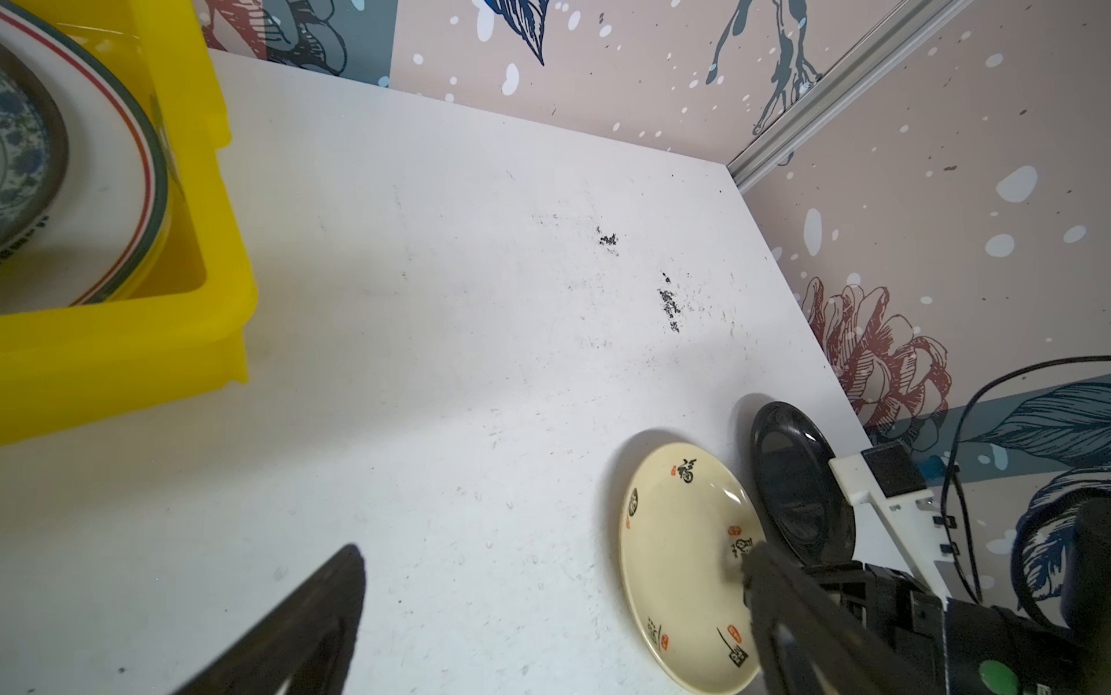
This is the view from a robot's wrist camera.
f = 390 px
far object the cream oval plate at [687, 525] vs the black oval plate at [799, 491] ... The black oval plate
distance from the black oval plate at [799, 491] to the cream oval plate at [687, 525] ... 16.3 centimeters
